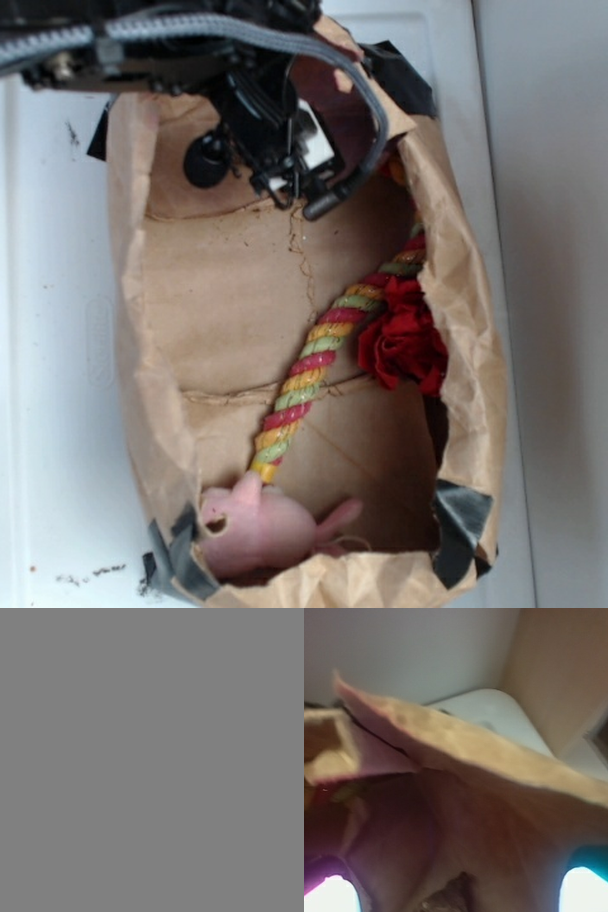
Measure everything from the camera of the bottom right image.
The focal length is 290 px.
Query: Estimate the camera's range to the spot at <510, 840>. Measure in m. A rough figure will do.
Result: 0.16 m
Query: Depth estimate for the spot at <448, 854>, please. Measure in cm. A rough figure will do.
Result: 16 cm
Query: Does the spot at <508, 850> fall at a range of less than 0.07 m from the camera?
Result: No
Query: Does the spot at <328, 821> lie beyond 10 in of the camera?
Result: No
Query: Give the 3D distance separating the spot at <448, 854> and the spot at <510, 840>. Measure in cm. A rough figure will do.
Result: 4 cm
